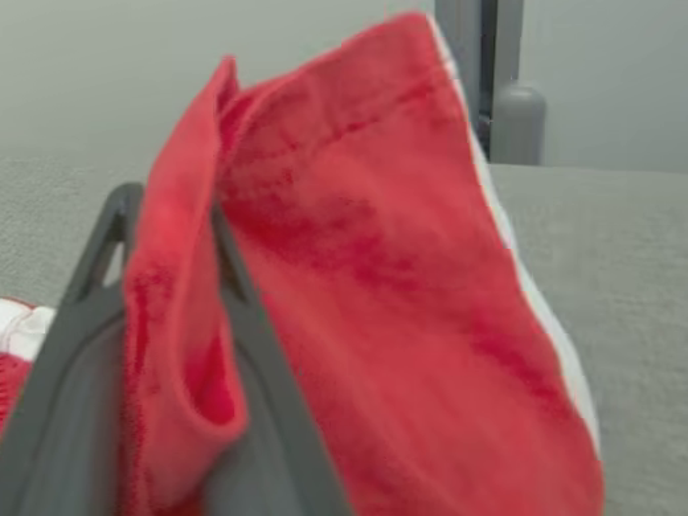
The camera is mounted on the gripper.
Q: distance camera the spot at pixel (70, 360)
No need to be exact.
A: It's roughly 7 centimeters from the lens.
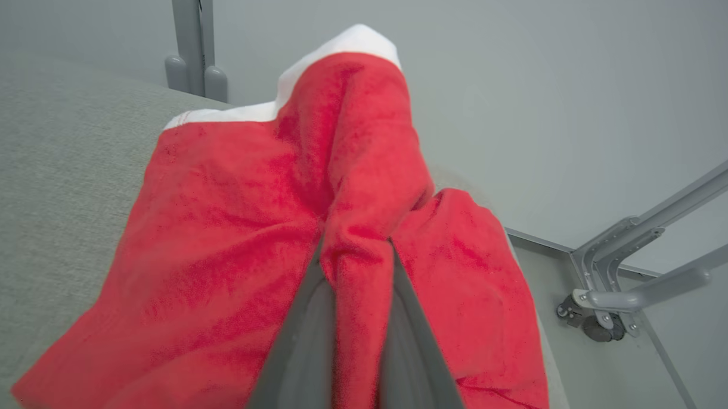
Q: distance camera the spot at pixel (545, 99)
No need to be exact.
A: It's roughly 55 centimeters from the lens.
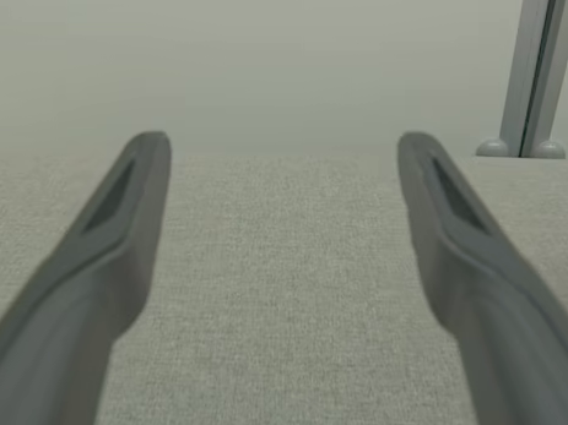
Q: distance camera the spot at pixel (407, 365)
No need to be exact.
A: It's roughly 28 centimeters from the lens.
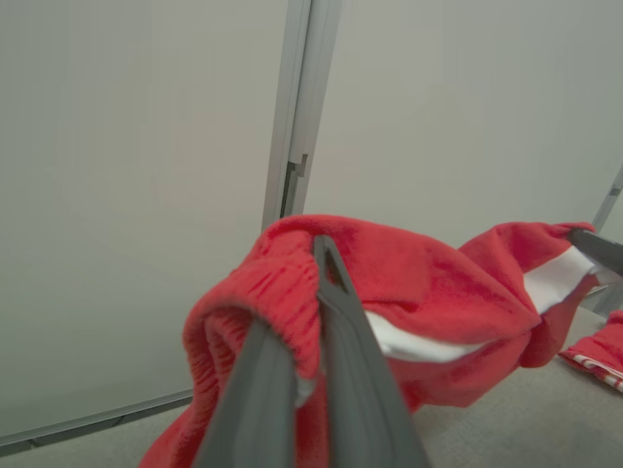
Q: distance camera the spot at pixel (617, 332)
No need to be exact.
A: It's roughly 41 centimeters from the lens.
